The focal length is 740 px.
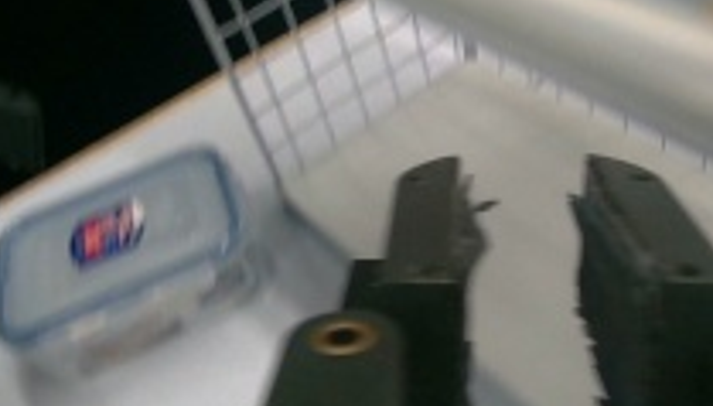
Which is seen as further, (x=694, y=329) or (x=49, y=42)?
(x=49, y=42)

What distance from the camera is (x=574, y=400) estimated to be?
0.295m

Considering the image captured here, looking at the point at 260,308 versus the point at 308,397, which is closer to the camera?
the point at 308,397

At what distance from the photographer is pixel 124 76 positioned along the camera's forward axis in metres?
1.134

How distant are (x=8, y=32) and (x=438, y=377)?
1090 millimetres

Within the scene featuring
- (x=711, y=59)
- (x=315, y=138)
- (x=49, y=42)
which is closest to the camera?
(x=711, y=59)

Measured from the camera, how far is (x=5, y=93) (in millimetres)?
245

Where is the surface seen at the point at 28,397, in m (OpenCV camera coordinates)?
(-0.160, 0.096, 0.397)

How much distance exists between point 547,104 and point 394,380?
1.251 feet

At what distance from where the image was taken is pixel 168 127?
53.7 cm

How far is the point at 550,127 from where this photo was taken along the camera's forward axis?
1.343ft

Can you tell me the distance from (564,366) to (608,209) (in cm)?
23.3

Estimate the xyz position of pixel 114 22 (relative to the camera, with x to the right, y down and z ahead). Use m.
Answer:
(-0.332, -0.254, 1.081)

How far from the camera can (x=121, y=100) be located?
45.44 inches

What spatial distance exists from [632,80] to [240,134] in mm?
391

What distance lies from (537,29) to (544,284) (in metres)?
0.199

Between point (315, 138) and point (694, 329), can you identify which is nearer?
point (694, 329)

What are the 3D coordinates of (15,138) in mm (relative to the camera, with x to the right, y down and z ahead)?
(-105, -21, 246)

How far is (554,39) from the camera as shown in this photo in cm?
15.7

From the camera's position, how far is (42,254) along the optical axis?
1.300 feet

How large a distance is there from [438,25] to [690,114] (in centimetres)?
8.0

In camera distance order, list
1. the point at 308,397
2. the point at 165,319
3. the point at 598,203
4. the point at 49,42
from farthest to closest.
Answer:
the point at 49,42
the point at 165,319
the point at 598,203
the point at 308,397

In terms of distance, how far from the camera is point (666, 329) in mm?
74
